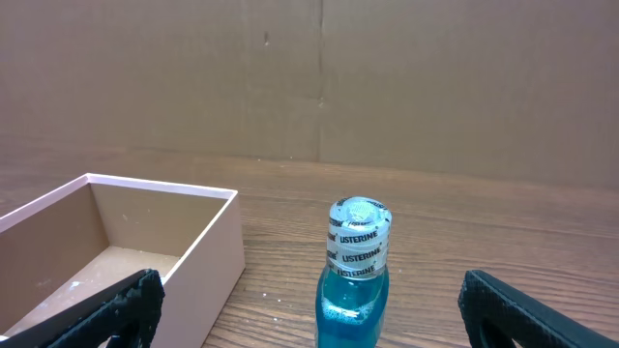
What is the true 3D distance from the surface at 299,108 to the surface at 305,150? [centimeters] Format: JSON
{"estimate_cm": 9}
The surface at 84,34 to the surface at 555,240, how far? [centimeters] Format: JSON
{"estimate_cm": 88}
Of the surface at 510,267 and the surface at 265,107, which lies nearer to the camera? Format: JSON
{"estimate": "surface at 510,267"}
